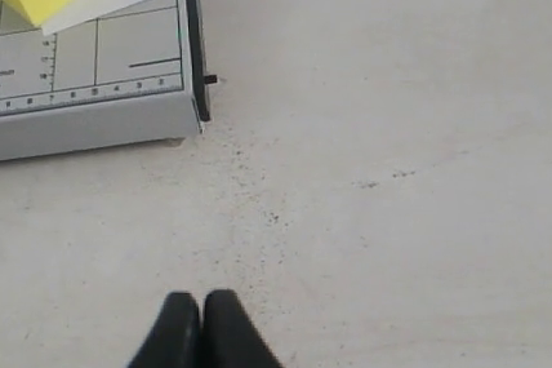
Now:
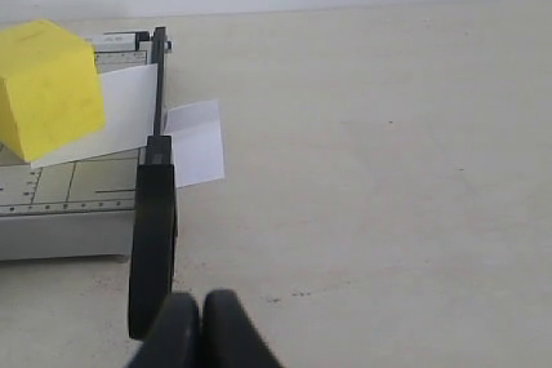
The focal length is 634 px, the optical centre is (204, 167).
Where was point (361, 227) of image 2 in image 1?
[477, 68]
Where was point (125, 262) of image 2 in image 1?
[179, 146]
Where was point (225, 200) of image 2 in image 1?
[293, 43]
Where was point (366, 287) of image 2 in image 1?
[489, 157]
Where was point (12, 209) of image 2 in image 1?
[30, 102]
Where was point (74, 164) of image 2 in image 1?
[96, 24]
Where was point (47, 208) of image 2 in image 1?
[72, 96]
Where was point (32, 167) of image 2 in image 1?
[45, 33]
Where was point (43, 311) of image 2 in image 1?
[91, 219]
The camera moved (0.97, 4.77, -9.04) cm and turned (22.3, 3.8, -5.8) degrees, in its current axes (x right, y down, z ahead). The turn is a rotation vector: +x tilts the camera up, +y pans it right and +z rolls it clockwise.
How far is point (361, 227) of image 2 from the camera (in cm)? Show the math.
Match in image 1: (477, 68)
Lens distortion: small
Corrected for the turn = (477, 68) rotated by (-22.3, -3.8, 5.8) degrees = (430, 344)
Parallax in y = 344 - 227 = 117 px
Pixels from centre = 344 - 167 = 177 px
Depth = (focal length * move down - pixels from centre * move ahead) / parallax = (634 * 4.77 - 177 * (-9.04)) / 117 = (3024.18 - (-1600.08)) / 117 = 4624.26 / 117 = 39.5 cm
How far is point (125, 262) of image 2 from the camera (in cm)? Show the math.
Match in image 1: (179, 146)
Lens distortion: small
Corrected for the turn = (179, 146) rotated by (-22.3, -3.8, 5.8) degrees = (122, 398)
Parallax in y = 398 - 262 = 136 px
Pixels from centre = 398 - 167 = 231 px
Depth = (focal length * move down - pixels from centre * move ahead) / parallax = (634 * 4.77 - 231 * (-9.04)) / 136 = (3024.18 - (-2088.24)) / 136 = 5112.42 / 136 = 37.6 cm
